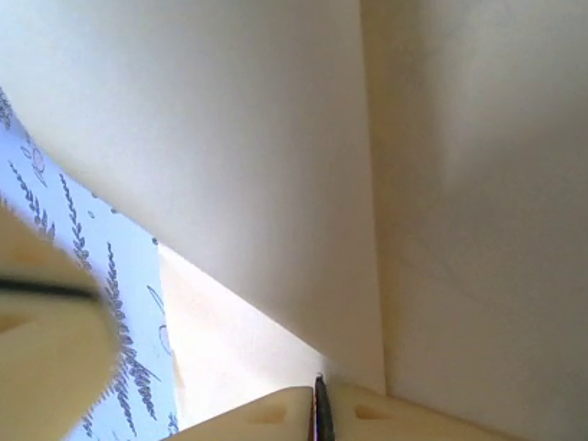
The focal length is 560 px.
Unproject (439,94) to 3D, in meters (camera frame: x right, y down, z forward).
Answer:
(0.017, -0.015, 0.065)

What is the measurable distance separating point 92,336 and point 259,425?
2.7 centimetres

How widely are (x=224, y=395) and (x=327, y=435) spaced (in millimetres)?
48

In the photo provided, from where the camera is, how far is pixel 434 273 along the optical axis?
0.240ft

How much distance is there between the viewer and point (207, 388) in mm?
125

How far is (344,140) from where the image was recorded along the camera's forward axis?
0.08m

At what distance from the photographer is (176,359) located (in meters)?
0.13

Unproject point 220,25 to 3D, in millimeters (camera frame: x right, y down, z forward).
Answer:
(-11, -28, 80)

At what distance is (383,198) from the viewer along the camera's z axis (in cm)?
7.6

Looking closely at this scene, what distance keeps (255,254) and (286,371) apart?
23mm

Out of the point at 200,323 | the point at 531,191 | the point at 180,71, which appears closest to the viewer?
the point at 531,191

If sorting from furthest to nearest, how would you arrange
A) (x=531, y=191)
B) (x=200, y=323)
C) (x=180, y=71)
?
(x=200, y=323) > (x=180, y=71) > (x=531, y=191)

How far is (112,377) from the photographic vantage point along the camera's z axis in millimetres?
88

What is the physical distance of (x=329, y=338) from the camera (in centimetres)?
8.9

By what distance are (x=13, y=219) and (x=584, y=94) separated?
8.5 cm

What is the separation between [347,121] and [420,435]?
1.66 inches

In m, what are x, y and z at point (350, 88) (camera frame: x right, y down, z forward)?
(0.007, -0.018, 0.074)

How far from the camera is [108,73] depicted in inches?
3.81

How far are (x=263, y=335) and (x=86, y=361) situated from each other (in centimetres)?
3.1

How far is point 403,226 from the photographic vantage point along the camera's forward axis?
0.07 m

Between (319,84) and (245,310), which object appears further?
(245,310)

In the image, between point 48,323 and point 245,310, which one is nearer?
point 48,323

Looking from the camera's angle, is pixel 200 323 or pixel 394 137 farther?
pixel 200 323
